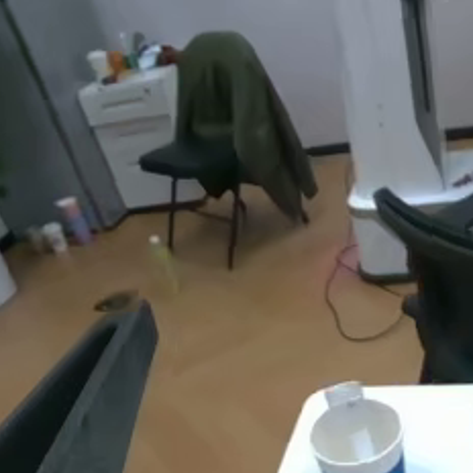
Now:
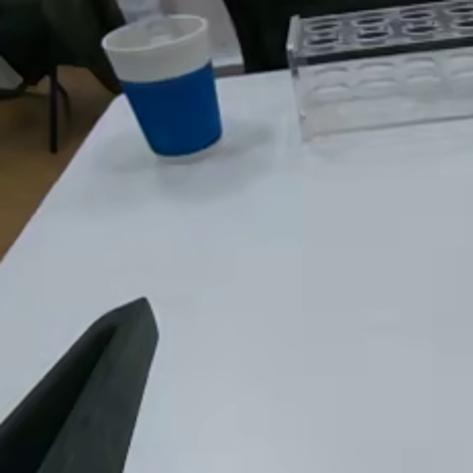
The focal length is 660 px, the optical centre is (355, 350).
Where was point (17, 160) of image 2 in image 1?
[198, 277]
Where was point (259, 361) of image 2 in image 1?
out of view
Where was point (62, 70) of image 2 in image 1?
[243, 187]
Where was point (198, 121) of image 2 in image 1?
out of view
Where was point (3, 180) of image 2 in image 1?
[185, 296]
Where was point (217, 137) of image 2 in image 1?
out of view
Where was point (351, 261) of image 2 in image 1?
out of view
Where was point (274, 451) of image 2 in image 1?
out of view
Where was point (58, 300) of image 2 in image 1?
out of view
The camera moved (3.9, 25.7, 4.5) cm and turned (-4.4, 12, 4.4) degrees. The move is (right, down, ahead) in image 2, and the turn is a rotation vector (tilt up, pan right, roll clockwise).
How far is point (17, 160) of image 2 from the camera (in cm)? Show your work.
Same point in image 1: (198, 277)
Lens distortion: small
With the camera's turn undone = (198, 277) rotated by (4.4, -12, -4.4) degrees = (31, 236)
Disparity in y = 236 − 160 = 76 px
Pixels from centre = 236 − 350 = -114 px
Depth = (focal length × move down − pixels from centre × move ahead) / disparity = (660 × 25.7 − (-114) × 4.5) / 76 = (16962 − (-513)) / 76 = 17475 / 76 = 229.9 cm
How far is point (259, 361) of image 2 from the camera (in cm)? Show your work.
Same point in image 1: out of view, so can't triangulate
Depth ≈ 33.7 cm
